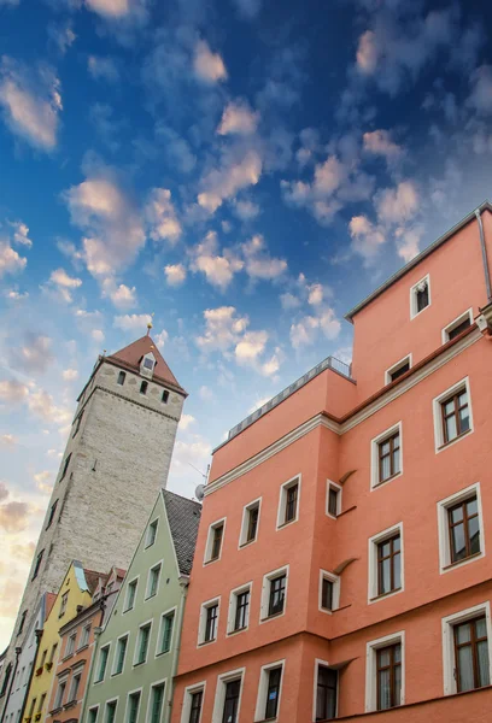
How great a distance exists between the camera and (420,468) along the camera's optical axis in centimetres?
2502

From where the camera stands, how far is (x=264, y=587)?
93.1 feet

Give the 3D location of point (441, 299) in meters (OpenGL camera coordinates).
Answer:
(7.69, 2.44, -29.33)

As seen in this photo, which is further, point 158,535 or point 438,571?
point 158,535

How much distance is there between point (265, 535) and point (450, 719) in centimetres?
1232

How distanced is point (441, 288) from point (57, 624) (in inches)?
1416

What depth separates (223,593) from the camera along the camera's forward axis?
30875mm

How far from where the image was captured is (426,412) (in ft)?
85.5

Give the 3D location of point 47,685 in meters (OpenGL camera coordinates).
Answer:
(-12.33, -20.12, -46.44)

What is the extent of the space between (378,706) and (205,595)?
11392 mm

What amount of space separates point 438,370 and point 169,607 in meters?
17.2

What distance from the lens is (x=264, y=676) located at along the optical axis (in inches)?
1022

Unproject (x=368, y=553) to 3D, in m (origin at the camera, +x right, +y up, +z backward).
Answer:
(4.21, -6.61, -25.70)

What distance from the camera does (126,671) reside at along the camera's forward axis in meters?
35.9

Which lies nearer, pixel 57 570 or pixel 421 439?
pixel 421 439

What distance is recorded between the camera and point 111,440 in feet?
256

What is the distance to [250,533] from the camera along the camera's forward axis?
31828 millimetres

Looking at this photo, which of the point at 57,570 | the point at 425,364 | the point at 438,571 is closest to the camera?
the point at 438,571

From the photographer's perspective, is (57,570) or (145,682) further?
(57,570)

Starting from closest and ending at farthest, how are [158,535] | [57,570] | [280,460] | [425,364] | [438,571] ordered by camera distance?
1. [438,571]
2. [425,364]
3. [280,460]
4. [158,535]
5. [57,570]

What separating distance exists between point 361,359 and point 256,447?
246 inches

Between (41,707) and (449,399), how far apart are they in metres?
34.6

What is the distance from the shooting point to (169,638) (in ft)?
111
